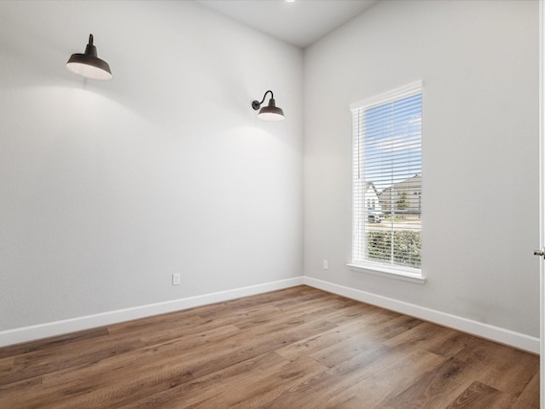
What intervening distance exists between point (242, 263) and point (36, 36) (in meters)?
2.85

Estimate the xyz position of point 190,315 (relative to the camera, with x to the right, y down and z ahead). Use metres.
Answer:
(-0.82, 1.10, 2.88)

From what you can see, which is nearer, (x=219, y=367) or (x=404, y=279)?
(x=219, y=367)

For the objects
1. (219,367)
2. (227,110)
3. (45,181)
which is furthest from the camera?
(227,110)

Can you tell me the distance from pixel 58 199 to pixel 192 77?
1.77m

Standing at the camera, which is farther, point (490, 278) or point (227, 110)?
point (227, 110)

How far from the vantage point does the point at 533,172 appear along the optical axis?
220 centimetres

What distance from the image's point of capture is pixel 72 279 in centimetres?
245

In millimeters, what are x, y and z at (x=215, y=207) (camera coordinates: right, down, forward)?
(-650, 33, 3287)

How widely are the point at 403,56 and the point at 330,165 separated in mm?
1375

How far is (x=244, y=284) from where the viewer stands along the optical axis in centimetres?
353

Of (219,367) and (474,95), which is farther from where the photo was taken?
(474,95)

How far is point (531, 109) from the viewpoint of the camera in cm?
221

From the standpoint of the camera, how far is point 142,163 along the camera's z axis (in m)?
2.81

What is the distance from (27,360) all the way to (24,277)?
2.07 feet

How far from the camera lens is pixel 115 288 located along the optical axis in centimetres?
266

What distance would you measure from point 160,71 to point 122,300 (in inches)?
89.0

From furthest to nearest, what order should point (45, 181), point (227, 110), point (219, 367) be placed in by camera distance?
point (227, 110)
point (45, 181)
point (219, 367)

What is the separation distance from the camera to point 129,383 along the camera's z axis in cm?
176

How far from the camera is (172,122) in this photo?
9.83ft

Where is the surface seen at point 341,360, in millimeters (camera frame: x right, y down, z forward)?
(478, 1086, 2053)

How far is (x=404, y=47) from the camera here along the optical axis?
299 cm

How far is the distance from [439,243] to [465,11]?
2014 mm
